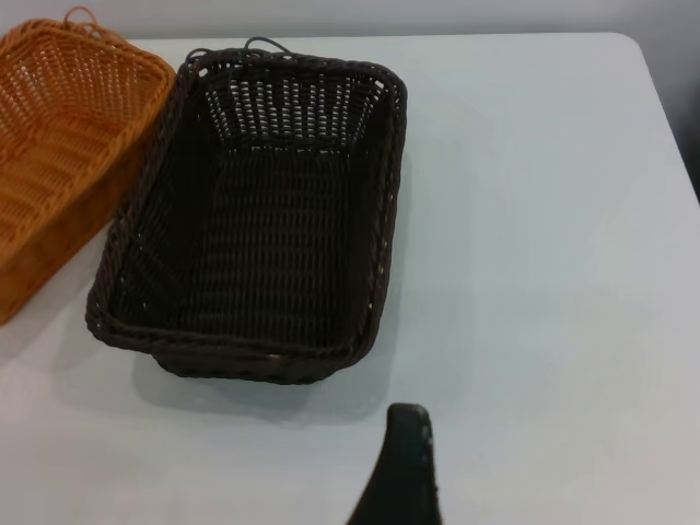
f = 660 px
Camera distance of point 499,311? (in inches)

21.6 in

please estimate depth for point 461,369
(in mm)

519 mm

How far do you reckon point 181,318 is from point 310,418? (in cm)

13.7 cm

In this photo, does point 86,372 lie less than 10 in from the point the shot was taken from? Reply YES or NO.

NO

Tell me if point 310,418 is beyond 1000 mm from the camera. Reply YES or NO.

NO

